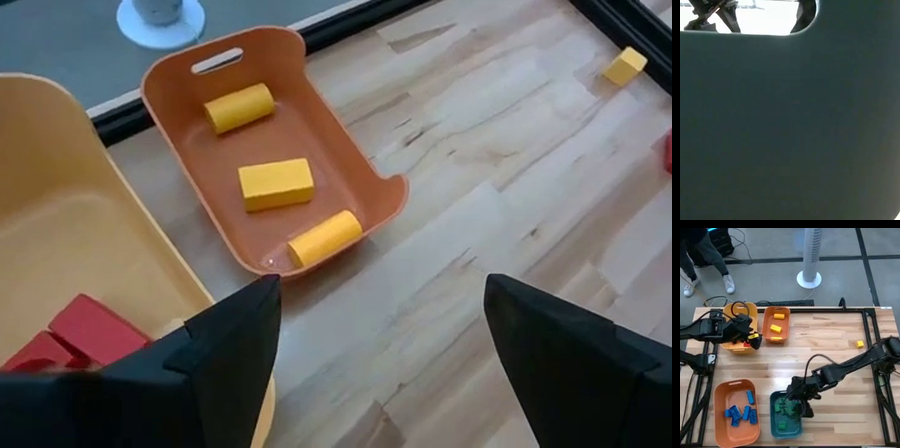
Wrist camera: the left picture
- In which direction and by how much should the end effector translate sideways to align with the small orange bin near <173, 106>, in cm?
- left by 15.8 cm
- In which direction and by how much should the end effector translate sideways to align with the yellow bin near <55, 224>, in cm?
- left by 24.6 cm
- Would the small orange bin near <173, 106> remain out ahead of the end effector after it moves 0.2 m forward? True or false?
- true
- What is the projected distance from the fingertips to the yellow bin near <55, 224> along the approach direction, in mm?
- 209 mm
